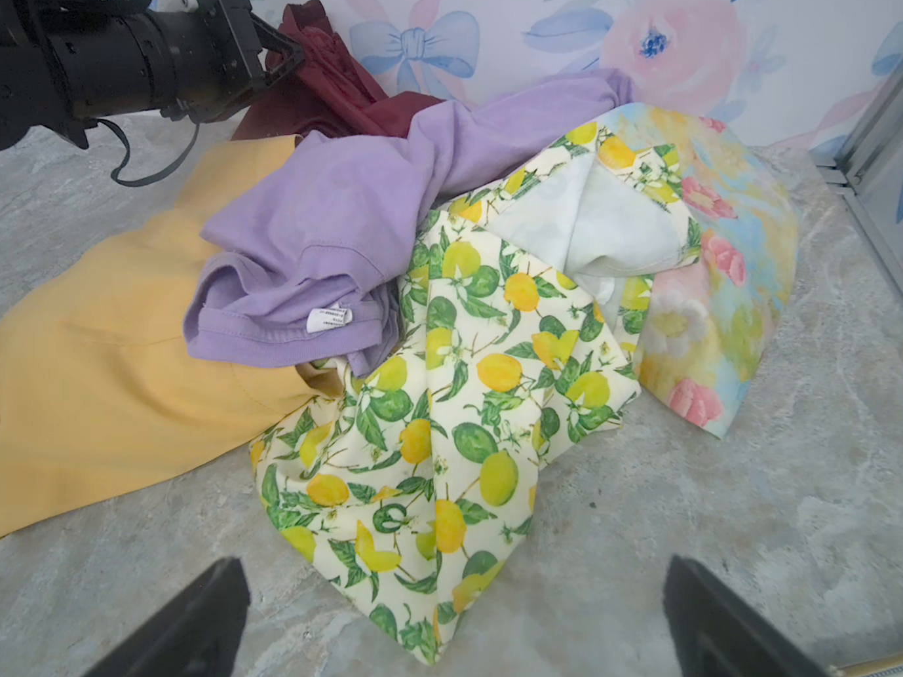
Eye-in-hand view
**Question:** Gripper needs to line up with the yellow cloth located at (80, 411). Right or left? Format: JSON
**Answer:** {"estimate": "left"}

**Question:** Are the robot's fingers to the left of the lilac cloth located at (316, 237)? Format: JSON
**Answer:** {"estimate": false}

**Question:** Given the lilac cloth located at (316, 237), is the floral cloth located at (394, 472) down or up from it in the picture? Format: JSON
**Answer:** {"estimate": "down"}

**Question:** Looking at the picture, are the fingertips to the right or to the left of the floral cloth located at (394, 472)? Format: JSON
**Answer:** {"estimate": "right"}

**Question:** In the image, is the lilac cloth located at (316, 237) up or down from the yellow cloth located at (80, 411)? Format: JSON
**Answer:** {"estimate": "up"}

